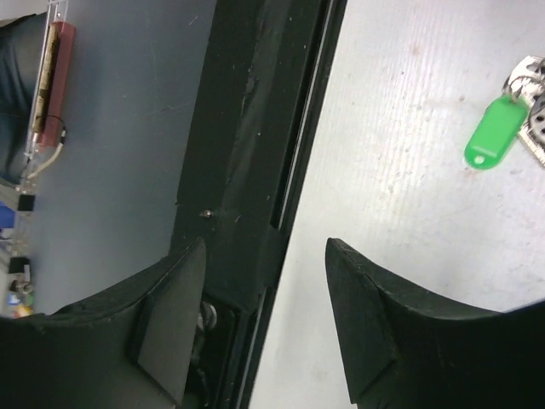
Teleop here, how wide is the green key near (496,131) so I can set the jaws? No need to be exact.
1 inch.

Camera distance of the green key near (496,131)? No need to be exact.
8 inches.

